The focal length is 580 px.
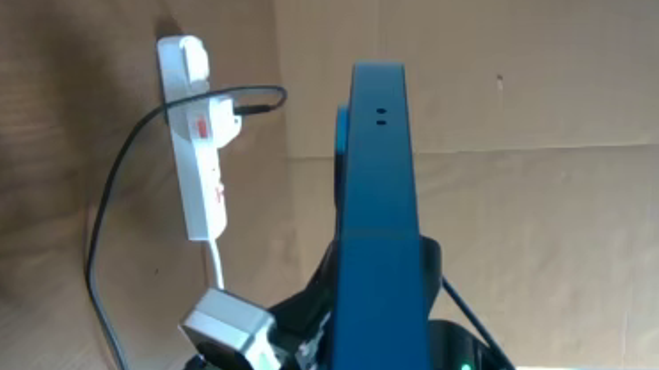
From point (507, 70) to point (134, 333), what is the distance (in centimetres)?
70.2

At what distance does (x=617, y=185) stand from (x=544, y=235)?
0.144 m

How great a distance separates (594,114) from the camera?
3.007 feet

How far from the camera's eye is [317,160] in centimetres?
104.2

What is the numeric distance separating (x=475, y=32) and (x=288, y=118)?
34.7 cm

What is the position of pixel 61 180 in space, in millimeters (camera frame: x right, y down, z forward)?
(-190, -3, 423)

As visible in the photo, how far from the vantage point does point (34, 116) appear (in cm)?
40.1

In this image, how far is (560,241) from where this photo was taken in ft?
3.181

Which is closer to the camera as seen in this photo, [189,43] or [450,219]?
[189,43]

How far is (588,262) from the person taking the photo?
966mm

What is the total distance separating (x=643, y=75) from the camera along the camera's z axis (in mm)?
887

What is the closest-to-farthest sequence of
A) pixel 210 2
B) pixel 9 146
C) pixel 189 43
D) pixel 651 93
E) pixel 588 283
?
pixel 9 146, pixel 189 43, pixel 210 2, pixel 651 93, pixel 588 283

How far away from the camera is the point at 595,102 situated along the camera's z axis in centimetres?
91.2

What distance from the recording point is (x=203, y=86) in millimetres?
610

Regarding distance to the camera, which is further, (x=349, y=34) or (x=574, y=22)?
(x=349, y=34)

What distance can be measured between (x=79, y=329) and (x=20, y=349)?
60 mm

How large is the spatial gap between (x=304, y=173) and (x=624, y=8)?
1.922 ft

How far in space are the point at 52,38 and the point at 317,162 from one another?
2.115 feet

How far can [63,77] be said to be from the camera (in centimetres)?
43.4

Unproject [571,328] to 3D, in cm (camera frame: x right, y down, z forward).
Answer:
(43.5, 25.7, 99.6)

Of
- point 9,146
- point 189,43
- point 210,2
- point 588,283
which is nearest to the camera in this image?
point 9,146

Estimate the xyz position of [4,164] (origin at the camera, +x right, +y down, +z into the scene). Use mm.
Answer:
(-201, -12, 370)

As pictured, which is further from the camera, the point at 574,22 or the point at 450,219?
the point at 450,219
